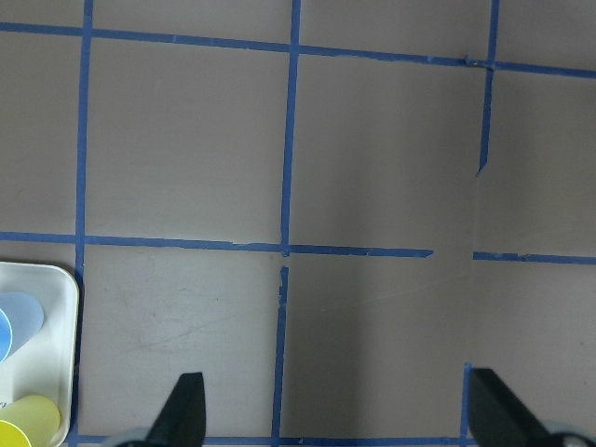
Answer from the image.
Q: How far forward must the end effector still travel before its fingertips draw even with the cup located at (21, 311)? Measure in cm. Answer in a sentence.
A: The axial distance from the jaws to the cup located at (21, 311) is 28.8 cm.
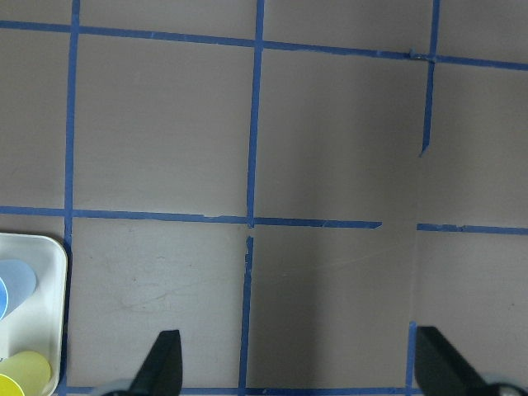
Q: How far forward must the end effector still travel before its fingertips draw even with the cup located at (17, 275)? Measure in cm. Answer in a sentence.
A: The axial distance from the jaws to the cup located at (17, 275) is 29.2 cm.
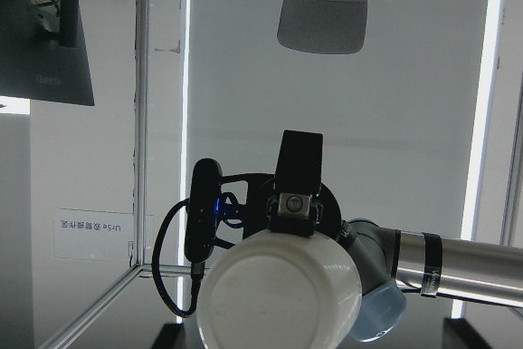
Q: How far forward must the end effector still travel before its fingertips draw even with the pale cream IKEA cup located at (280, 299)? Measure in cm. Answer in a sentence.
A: The axial distance from the jaws to the pale cream IKEA cup located at (280, 299) is 1.6 cm.
